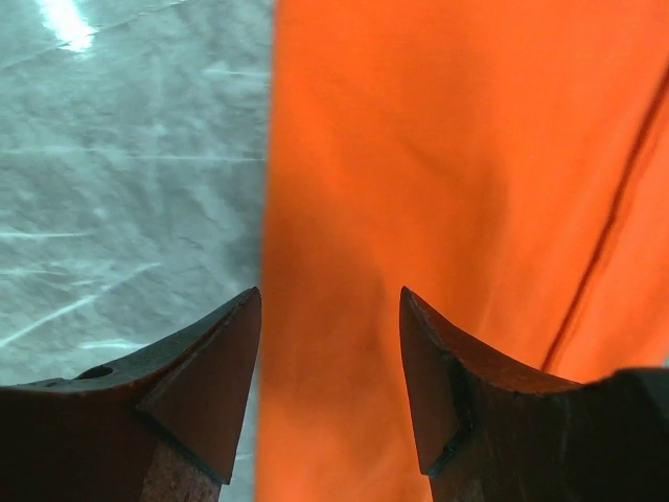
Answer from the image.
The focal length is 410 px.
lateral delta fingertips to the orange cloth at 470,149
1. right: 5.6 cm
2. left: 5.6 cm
1
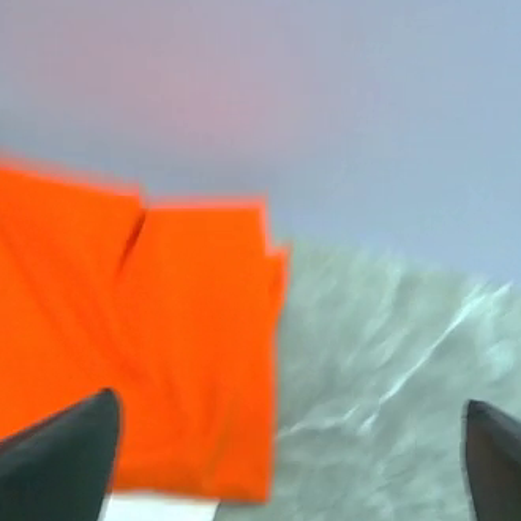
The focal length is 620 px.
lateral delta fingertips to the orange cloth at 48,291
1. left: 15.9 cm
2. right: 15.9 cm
1
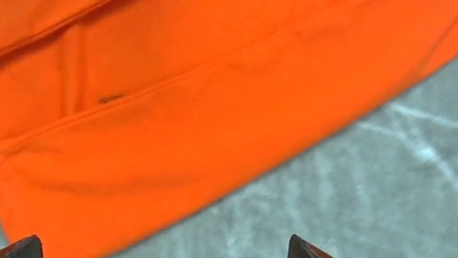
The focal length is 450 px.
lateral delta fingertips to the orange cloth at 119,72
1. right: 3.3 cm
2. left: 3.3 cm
2
